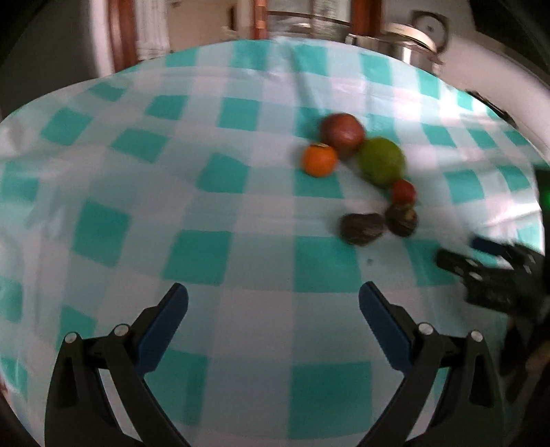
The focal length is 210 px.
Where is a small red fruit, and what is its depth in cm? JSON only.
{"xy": [403, 192], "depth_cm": 20.2}
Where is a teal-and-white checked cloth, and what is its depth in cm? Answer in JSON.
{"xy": [213, 254], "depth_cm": 17.3}
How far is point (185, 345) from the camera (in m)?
0.121
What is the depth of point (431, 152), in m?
0.247
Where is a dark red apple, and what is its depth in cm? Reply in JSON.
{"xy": [342, 133], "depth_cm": 22.9}
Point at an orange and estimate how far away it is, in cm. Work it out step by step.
Position in the image: (318, 160)
Opposite edges: (302, 154), (336, 167)
Size in the image = sqrt((336 - 302)**2 + (167 - 154)**2) = 36 px
Actual size ~ 4.3 cm
Distance from the camera = focal length * actual size / size in the image = 210 * 4.3 / 36 = 25.1 cm
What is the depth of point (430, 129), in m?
0.262
